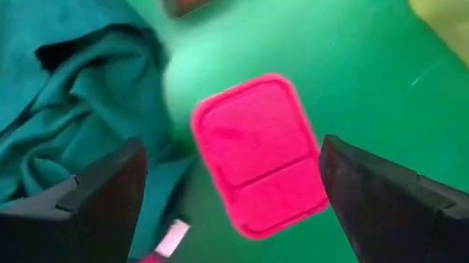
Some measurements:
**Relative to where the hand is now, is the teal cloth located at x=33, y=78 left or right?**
Left.

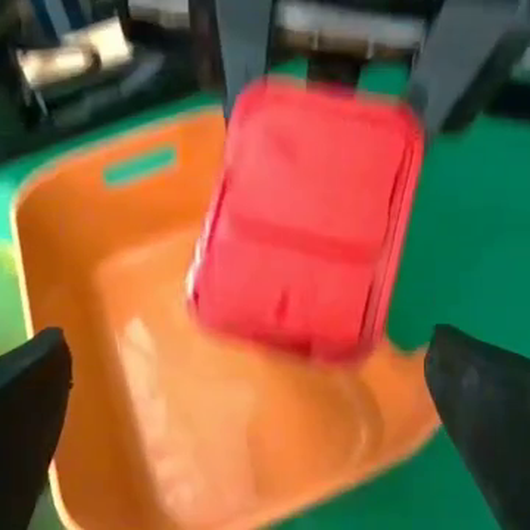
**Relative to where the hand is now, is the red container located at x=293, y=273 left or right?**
Right.

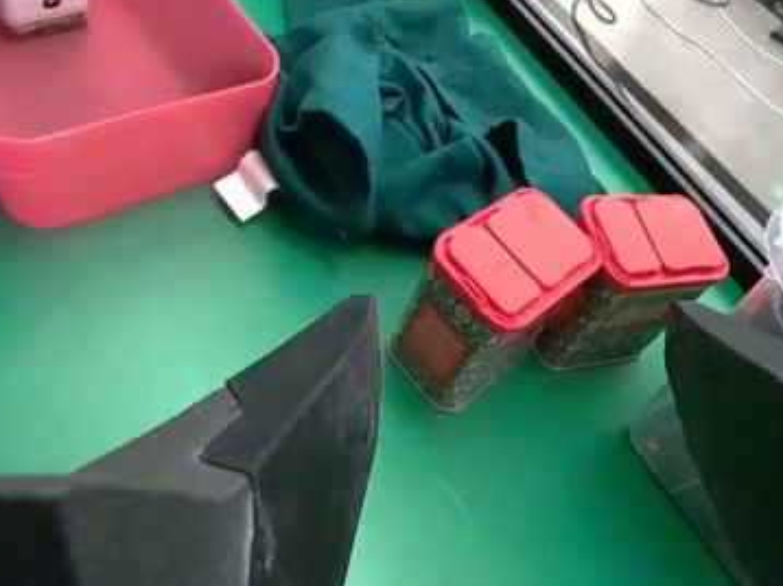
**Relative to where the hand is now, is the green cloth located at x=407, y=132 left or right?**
Left.

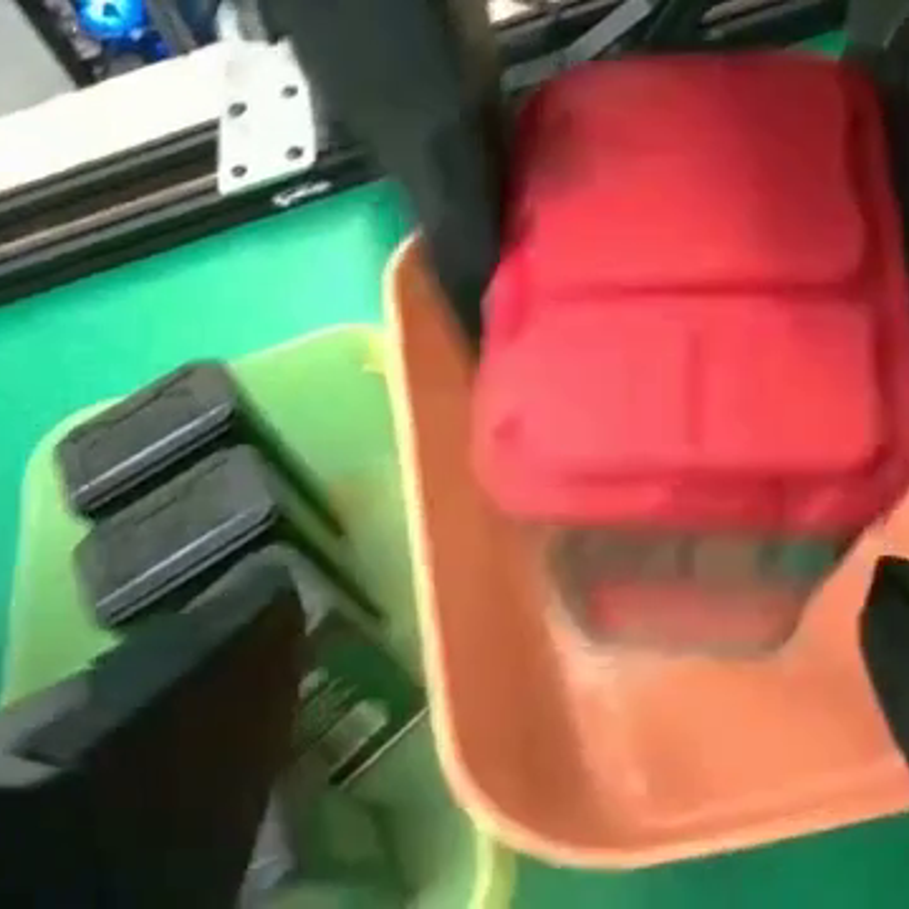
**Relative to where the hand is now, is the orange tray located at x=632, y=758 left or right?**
Right.

